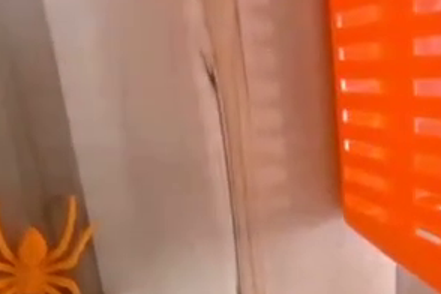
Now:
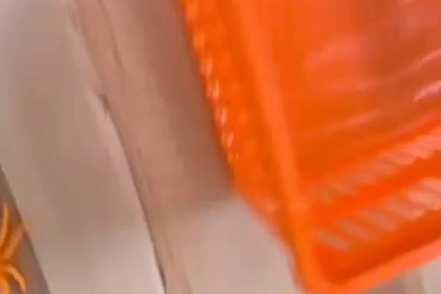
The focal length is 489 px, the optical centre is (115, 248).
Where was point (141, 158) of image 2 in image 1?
[243, 158]
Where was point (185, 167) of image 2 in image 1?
[289, 175]
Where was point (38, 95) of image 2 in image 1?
[134, 59]
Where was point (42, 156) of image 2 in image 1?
[127, 141]
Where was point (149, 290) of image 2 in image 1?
out of view
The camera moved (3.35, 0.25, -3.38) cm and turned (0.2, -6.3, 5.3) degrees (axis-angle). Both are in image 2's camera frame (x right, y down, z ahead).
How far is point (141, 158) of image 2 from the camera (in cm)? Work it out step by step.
In image 1: (243, 158)
Lens distortion: small
With the camera's turn undone = (243, 158) rotated by (-0.2, 6.3, -5.3) degrees = (293, 142)
Disparity in x = 293 - 141 = 152 px
Pixels from centre = 293 - 115 = 178 px
Depth = (focal length · move right - pixels from centre · move ahead) / disparity = (489 · 3.35 - 178 · (-3.38)) / 152 = (1638.15 - (-601.64)) / 152 = 2239.79 / 152 = 14.7 cm
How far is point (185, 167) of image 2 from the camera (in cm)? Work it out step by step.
In image 1: (289, 175)
Lens distortion: small
With the camera's turn undone = (289, 175) rotated by (-0.2, 6.3, -5.3) degrees = (344, 154)
Disparity in x = 344 - 185 = 159 px
Pixels from centre = 344 - 115 = 229 px
Depth = (focal length · move right - pixels from centre · move ahead) / disparity = (489 · 3.35 - 229 · (-3.38)) / 159 = (1638.15 - (-774.02)) / 159 = 2412.17 / 159 = 15.2 cm
